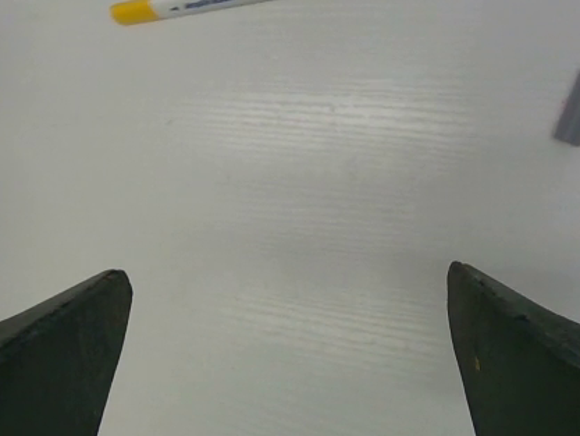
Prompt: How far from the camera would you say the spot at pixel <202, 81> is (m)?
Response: Maybe 0.295m.

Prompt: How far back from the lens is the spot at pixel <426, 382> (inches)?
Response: It's roughly 10.2in from the lens.

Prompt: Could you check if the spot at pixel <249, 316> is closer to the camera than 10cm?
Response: no

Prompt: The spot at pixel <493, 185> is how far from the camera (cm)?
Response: Depth: 23.5cm.

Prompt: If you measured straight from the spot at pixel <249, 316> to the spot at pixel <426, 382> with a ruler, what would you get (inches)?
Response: Around 3.9in, point to point.

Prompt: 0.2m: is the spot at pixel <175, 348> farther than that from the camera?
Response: yes

